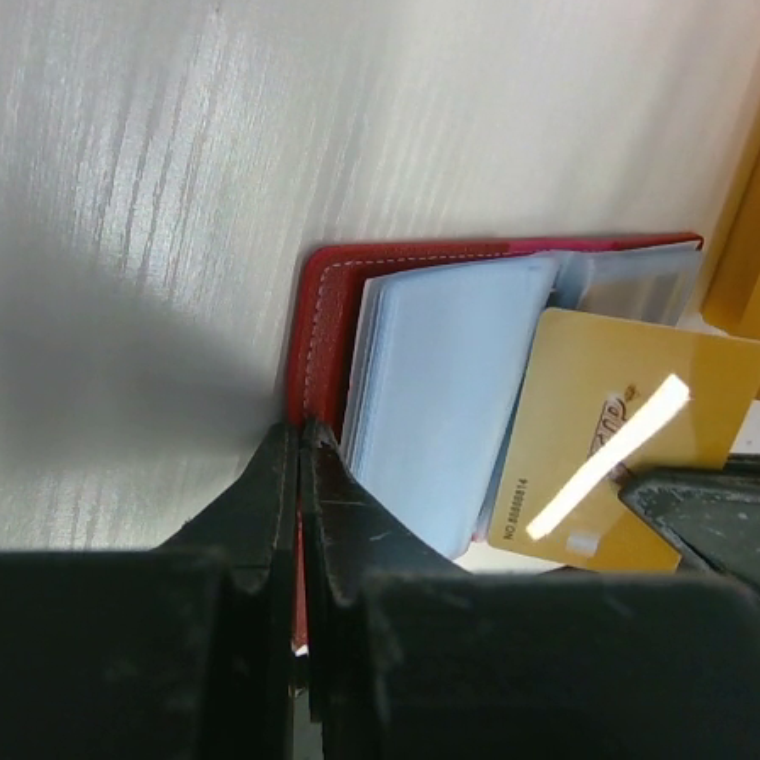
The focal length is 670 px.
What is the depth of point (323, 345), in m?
0.138
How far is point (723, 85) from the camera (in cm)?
18.6
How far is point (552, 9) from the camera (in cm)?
13.7
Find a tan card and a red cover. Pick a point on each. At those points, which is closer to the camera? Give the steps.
Tan card: at (621, 396), depth: about 17.5 cm
Red cover: at (335, 275), depth: about 13.2 cm
Compare the depths: 13.2 < 17.5
Answer: red cover
